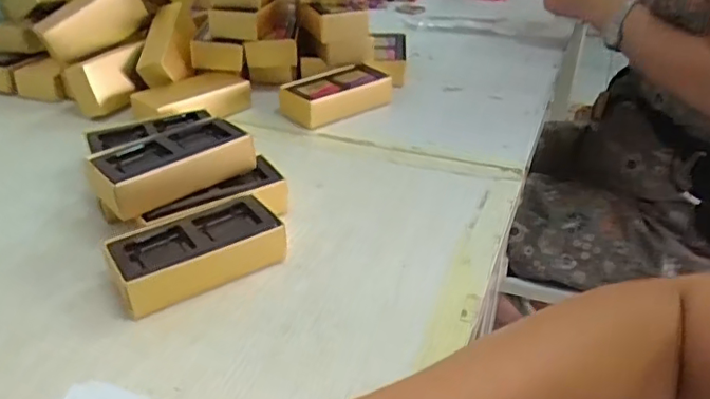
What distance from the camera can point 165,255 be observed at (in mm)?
428

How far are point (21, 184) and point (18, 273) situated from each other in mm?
134

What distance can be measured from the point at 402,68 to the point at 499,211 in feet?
0.98

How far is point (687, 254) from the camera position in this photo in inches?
32.34

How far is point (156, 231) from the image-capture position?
448 millimetres

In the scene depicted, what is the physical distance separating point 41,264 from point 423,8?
0.77 m

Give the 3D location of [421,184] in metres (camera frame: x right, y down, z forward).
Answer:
(0.058, -0.014, 0.554)

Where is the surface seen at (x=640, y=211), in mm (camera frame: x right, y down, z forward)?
(387, 16, 848)

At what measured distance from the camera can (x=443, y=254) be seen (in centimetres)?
47.1

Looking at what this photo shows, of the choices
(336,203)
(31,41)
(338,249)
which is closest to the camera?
(338,249)

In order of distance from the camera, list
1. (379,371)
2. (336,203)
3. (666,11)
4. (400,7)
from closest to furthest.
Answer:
(379,371), (336,203), (666,11), (400,7)

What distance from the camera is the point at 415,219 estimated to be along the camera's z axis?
508mm

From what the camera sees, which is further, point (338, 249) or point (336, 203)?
point (336, 203)

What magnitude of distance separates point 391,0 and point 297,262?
73.9cm

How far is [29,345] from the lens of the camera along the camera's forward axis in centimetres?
39.4

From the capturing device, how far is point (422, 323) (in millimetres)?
412

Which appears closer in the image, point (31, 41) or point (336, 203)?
point (336, 203)

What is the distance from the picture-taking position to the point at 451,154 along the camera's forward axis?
1.985 ft

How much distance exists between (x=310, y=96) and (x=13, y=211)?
297 mm

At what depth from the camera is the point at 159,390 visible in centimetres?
36.0

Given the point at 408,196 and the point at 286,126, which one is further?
the point at 286,126

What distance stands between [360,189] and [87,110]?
0.33 metres

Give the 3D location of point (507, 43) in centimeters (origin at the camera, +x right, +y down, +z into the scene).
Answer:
(21.4, -21.8, 87.6)
